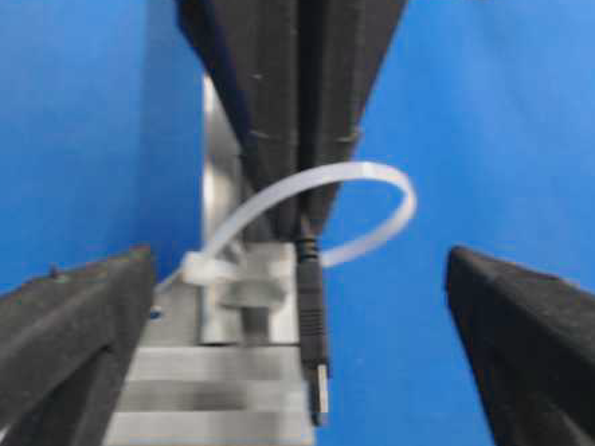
How far back from the lens is the spot at 309,233? Reply in plain English. Answer: Judging by eye, the spot at 309,233 is 212 millimetres from the camera.
How far back from the lens is the plug at pixel 314,362? Reply in plain English. Answer: Judging by eye, the plug at pixel 314,362 is 194 millimetres from the camera.
How far back from the lens is the spot at 558,431? Reply in plain English. Answer: Judging by eye, the spot at 558,431 is 122 millimetres from the camera.
How far back from the lens is the spot at 262,92? Reply in plain English. Answer: Judging by eye, the spot at 262,92 is 196 millimetres from the camera.
How far back from the lens is the spot at 308,231? Reply in plain English. Answer: Judging by eye, the spot at 308,231 is 212 millimetres from the camera.
